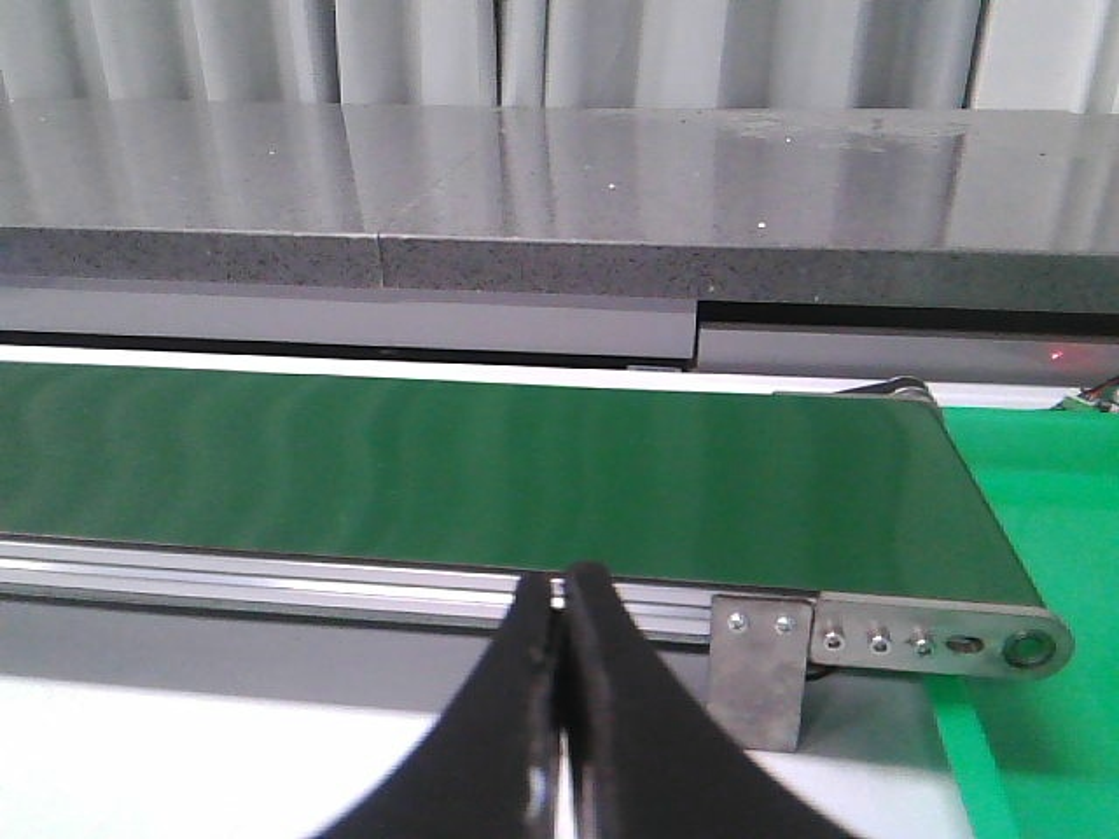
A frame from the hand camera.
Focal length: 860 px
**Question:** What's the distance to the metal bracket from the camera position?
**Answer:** 29.9 cm

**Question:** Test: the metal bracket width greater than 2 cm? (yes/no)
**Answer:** Yes

